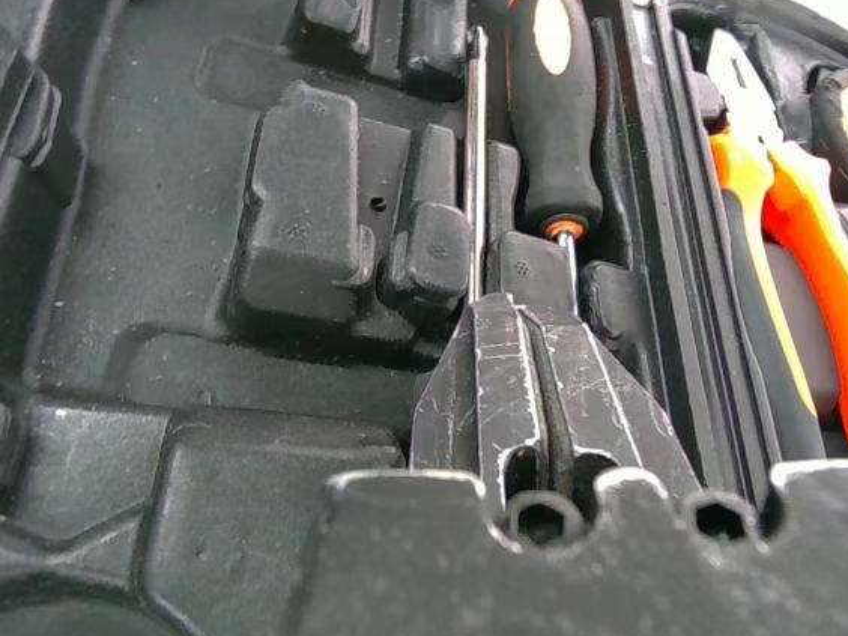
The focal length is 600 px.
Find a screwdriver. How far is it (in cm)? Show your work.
Location: (552, 98)
Edges: (519, 145), (590, 142)
Apparent size = √((590 − 519)² + (145 − 142)²) = 71 px
True size ≈ 1.8 cm
Distance = focal length × true size ÷ apparent size = 600 × 1.8 ÷ 71 = 15.2 cm
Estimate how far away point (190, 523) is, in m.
0.086
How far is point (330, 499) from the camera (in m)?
0.049
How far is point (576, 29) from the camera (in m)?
0.164
